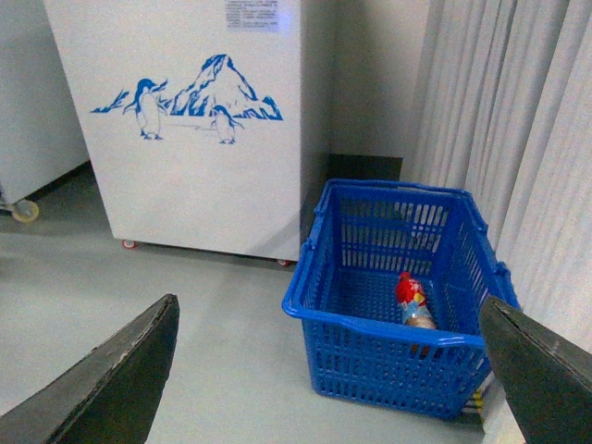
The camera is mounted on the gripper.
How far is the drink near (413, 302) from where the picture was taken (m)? 0.773 m.
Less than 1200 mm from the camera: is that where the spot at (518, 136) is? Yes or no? Yes.
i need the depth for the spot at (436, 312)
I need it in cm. 81.8 cm.
